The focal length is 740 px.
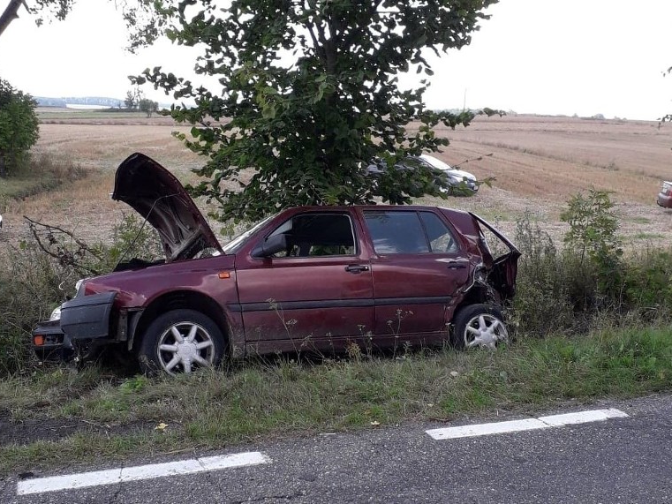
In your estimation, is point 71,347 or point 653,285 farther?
point 653,285

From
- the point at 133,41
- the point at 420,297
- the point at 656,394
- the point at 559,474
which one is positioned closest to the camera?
the point at 559,474

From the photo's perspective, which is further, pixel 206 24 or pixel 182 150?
pixel 182 150

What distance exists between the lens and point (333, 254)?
6849 millimetres

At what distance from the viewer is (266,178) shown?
7.99m

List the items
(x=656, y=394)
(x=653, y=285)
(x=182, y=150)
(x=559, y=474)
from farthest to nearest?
(x=182, y=150)
(x=653, y=285)
(x=656, y=394)
(x=559, y=474)

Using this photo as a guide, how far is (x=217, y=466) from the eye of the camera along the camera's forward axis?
4.22 meters

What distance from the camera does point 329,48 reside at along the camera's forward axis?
7.73 m

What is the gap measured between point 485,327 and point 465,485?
10.7 feet

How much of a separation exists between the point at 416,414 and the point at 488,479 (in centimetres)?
110

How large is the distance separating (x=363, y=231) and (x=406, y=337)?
3.51ft

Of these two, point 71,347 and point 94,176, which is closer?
point 71,347

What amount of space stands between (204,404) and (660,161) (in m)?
50.1

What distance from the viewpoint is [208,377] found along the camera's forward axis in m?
5.75

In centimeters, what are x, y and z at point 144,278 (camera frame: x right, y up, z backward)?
(-164, -23, -627)

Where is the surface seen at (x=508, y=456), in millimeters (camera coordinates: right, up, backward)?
(1021, -1215, -4397)

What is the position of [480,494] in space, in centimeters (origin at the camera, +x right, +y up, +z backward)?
(76, -127, -388)

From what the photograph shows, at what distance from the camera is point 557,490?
3944 mm

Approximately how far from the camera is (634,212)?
25.2 meters

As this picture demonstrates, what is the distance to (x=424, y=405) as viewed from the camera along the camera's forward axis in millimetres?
5241

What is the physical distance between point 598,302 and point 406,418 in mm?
4769

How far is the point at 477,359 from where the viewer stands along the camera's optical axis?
20.4 feet

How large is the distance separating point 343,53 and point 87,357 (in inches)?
157
